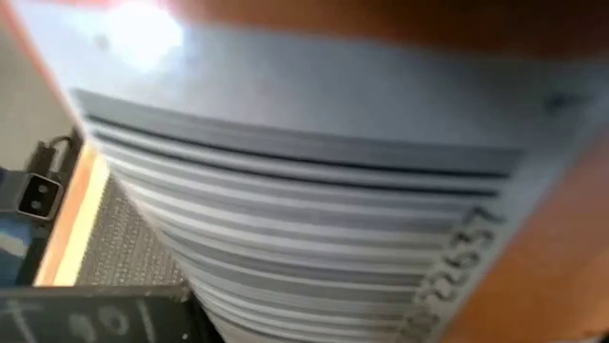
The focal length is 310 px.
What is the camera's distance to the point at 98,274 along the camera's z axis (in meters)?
0.344

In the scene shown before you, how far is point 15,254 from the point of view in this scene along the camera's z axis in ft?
1.161

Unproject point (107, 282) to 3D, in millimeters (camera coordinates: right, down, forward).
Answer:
(-223, 121, 340)

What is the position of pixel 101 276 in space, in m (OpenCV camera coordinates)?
(-0.232, 0.116, 0.343)

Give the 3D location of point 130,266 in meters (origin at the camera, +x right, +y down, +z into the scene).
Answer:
(-0.201, 0.105, 0.347)

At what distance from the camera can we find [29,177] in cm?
33.3

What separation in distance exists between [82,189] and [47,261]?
0.293ft

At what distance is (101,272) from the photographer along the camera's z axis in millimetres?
344

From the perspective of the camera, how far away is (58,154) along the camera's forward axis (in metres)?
0.387

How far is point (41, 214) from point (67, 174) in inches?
2.40

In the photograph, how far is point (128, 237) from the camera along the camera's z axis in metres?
0.359

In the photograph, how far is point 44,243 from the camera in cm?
35.7

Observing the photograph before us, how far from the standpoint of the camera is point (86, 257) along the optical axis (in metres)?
0.351

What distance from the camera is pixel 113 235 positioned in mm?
360
